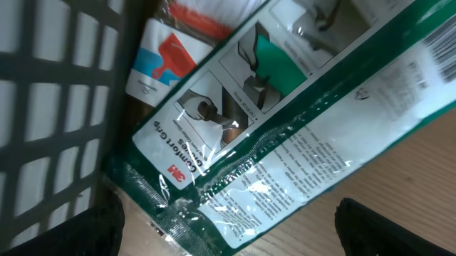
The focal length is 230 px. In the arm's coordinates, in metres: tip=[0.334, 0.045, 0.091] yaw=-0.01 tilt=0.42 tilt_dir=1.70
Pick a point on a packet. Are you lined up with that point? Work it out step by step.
Packet: at (261, 130)
Going straight down, the gripper lands at: (235, 166)
Gap right in the picture ~ 0.020 m
Gap up in the picture ~ 0.029 m
Picture right, in the arm's axes = (cos(yaw), sin(yaw)) = (cos(-0.01), sin(-0.01)) = (1.000, -0.010)
Picture up, in the arm's axes = (-sin(yaw), cos(yaw)) = (0.010, 1.000)
Move = gap right * picture right + gap up * picture up = 0.020 * (1.000, -0.010) + 0.029 * (0.010, 1.000) = (0.020, 0.029) m
Goal = tip + move = (0.334, 0.045) + (0.020, 0.029) = (0.354, 0.074) m
Length of the move = sqrt(0.020**2 + 0.029**2) = 0.035 m
Lined up (within 0.02 m)? 0.035 >= 0.02, so no
